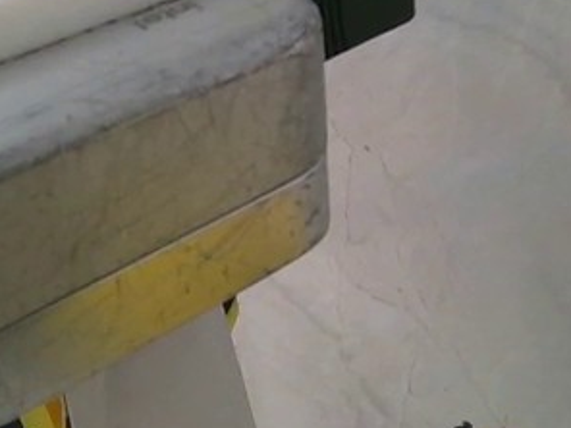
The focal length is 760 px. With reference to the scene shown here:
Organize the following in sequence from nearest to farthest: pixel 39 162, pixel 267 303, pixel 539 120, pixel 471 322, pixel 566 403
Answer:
pixel 39 162 → pixel 566 403 → pixel 471 322 → pixel 267 303 → pixel 539 120

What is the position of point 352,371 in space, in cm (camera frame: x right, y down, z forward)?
(2.8, 6.8, 33.5)

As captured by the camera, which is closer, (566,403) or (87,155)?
(87,155)

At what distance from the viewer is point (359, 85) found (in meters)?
0.44

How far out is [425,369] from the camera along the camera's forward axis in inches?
12.96

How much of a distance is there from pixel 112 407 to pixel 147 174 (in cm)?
3.5

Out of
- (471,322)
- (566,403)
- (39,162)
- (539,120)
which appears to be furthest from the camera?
(539,120)

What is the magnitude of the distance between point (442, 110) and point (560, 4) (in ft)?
0.35

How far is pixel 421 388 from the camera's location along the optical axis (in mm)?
325

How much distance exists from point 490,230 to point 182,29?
12.89 inches

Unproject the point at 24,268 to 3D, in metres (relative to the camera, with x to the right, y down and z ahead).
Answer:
(-0.019, 0.004, 0.053)

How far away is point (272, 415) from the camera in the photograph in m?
0.33

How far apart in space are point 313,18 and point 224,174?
0.047 ft

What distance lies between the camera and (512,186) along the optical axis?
379 mm

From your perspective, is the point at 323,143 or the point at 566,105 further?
the point at 566,105

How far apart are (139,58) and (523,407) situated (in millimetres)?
294

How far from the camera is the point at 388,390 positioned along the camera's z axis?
12.85 inches

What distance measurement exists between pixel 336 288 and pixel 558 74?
176 mm

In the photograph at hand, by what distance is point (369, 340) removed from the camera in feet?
1.12

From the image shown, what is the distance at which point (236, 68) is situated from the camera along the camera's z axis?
5.6 cm

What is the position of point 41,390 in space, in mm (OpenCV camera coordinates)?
(-19, 14, 59)

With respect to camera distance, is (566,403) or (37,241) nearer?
(37,241)

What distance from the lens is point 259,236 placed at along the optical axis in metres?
0.07
